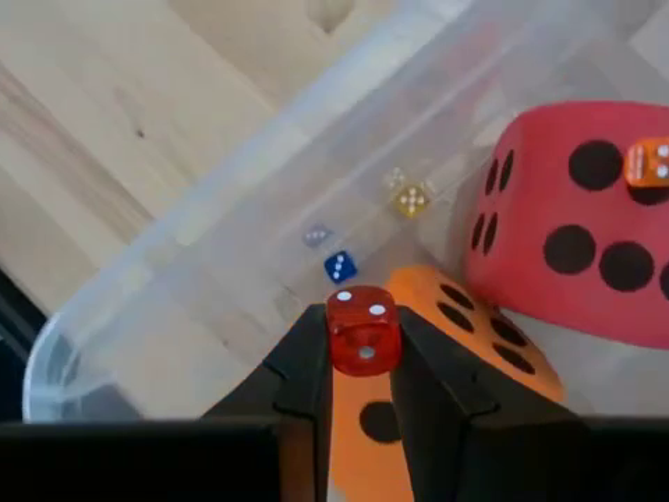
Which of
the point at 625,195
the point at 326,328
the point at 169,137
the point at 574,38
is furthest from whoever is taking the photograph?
the point at 169,137

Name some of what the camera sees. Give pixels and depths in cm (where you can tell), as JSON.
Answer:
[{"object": "small red die", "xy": [363, 331], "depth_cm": 9.1}, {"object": "big orange die", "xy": [477, 347]}, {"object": "big red die", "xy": [609, 229], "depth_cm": 15.1}]

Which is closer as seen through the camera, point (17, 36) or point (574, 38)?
point (574, 38)

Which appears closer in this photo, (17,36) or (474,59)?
(474,59)

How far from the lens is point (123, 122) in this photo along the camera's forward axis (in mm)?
259

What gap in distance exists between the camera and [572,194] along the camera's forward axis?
0.153m

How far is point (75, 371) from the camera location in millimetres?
272

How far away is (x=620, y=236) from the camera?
15.1cm

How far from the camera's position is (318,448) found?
0.068m

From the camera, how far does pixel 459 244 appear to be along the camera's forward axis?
0.241 m

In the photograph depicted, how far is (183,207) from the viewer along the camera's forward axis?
258 mm

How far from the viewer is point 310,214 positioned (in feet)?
0.818

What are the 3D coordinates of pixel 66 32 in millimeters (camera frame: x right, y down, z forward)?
(-158, -128, 260)

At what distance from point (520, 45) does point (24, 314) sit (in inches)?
12.76

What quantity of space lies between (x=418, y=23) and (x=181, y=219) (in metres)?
0.168

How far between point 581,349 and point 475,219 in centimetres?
9.0

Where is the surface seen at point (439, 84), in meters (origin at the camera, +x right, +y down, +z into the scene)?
(0.055, -0.087, 0.237)

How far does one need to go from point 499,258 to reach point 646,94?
5.34 inches
